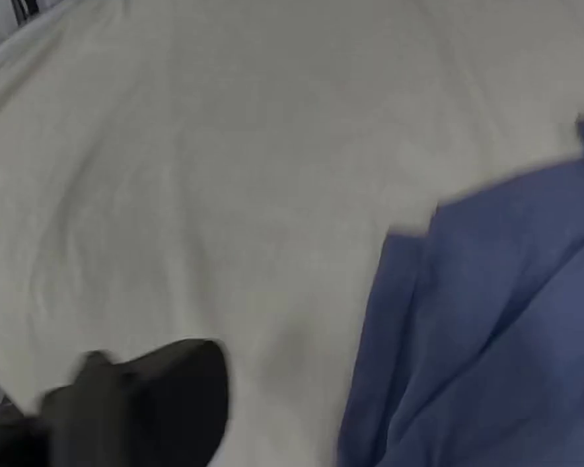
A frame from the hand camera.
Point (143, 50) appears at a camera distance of 45 cm.
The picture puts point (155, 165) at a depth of 31 cm.
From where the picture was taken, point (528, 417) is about 16 cm away.
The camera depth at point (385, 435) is 18 cm.
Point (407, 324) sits 21 cm from the camera.
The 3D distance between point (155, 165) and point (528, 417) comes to 32 cm.
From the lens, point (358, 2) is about 48 cm away.
